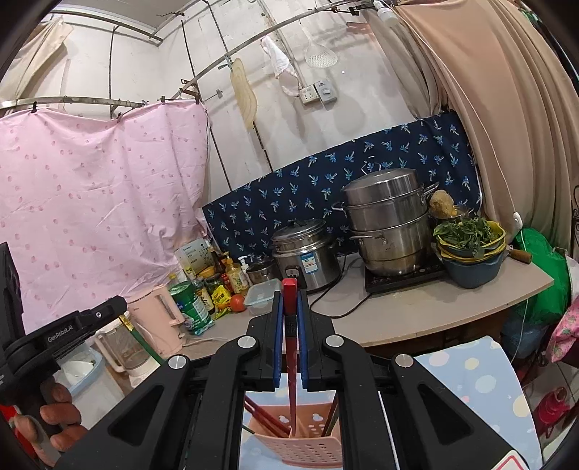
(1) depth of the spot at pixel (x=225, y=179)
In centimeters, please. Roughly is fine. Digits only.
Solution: 127
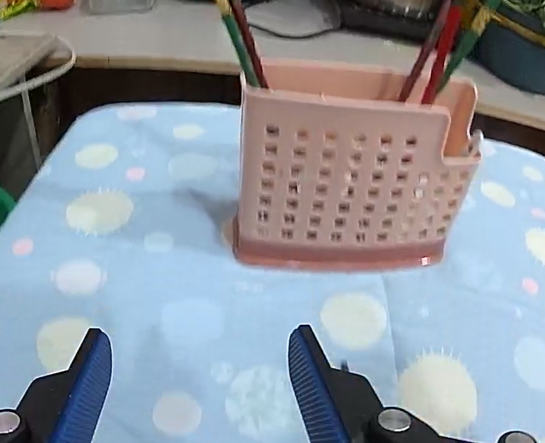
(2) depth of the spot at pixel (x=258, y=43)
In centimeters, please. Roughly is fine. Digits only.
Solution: 64
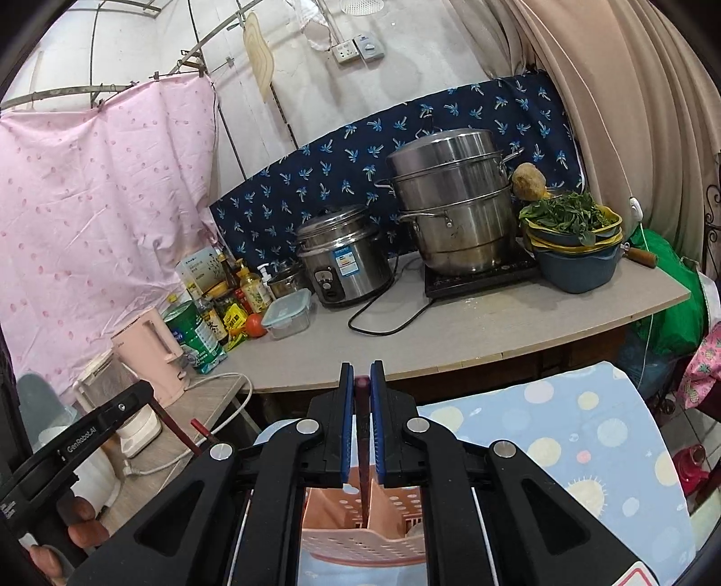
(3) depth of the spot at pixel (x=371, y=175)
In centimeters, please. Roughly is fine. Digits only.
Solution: 89
